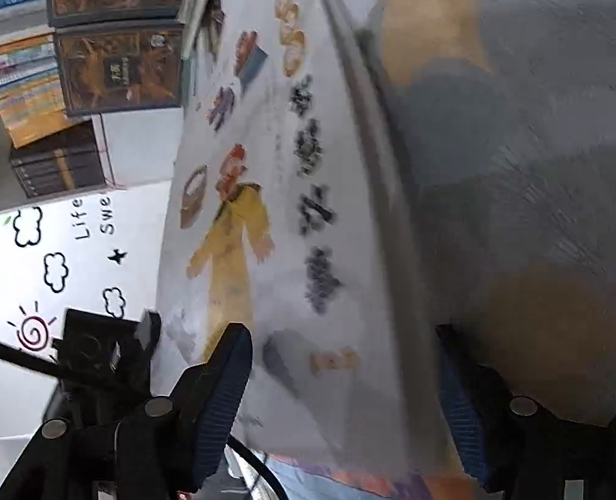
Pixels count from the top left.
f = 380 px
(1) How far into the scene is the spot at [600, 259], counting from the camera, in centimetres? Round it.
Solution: Somewhere near 6 centimetres.
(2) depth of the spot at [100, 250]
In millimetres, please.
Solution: 1881 millimetres.
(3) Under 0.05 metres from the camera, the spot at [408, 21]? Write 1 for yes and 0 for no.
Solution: 0
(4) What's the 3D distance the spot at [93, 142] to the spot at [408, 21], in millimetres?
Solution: Close to 827 millimetres.
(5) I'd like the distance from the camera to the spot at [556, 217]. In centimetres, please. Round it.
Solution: It's 7 centimetres away.
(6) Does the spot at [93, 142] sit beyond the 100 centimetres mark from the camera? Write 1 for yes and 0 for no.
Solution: 0
